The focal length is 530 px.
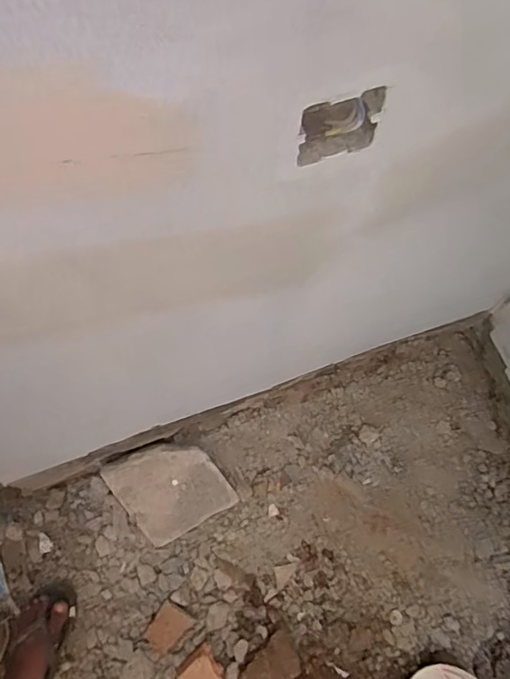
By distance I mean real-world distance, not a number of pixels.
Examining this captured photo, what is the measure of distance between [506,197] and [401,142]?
0.814 feet

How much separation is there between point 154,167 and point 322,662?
1.039 meters

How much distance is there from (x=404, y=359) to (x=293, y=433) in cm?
31.5

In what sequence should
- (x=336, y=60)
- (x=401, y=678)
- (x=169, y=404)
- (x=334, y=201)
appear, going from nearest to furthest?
(x=336, y=60), (x=334, y=201), (x=169, y=404), (x=401, y=678)

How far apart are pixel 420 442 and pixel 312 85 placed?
1020 millimetres

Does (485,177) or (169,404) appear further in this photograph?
(169,404)

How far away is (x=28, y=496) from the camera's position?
1124mm

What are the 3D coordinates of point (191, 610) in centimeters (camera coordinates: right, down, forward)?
(-12.9, 54.9, 106.9)

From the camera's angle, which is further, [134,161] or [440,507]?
[440,507]

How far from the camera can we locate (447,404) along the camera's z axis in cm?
122.7

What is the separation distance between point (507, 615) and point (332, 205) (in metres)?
1.035

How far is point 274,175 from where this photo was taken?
42.4 centimetres

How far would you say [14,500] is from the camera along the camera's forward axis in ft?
3.679

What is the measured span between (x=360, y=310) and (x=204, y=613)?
0.712 metres

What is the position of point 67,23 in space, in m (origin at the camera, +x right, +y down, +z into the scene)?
(-0.090, -0.153, 0.255)

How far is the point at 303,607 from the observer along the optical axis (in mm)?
1089

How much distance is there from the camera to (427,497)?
3.894ft

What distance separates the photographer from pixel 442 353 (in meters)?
1.235

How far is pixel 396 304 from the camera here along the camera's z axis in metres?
0.850

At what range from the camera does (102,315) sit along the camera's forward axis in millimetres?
534

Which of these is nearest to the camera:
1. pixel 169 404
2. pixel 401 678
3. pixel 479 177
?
pixel 479 177

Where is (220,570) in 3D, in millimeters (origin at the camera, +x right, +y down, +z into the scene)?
(-72, 487, 1110)
